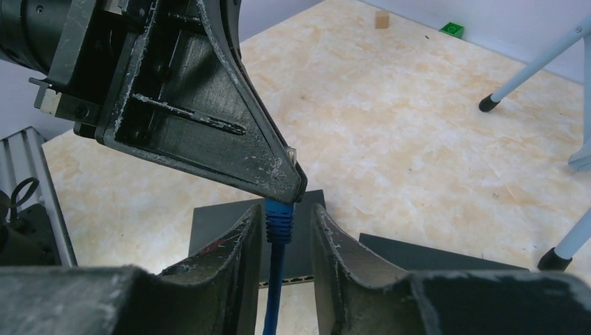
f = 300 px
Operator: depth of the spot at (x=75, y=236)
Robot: approximately 39.2 cm
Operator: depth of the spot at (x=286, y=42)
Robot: approximately 62.0 cm
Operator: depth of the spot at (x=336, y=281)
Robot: approximately 6.4 cm
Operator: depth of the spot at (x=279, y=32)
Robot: approximately 64.6 cm
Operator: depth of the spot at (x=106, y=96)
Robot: approximately 12.1 cm
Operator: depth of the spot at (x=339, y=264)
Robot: approximately 7.6 cm
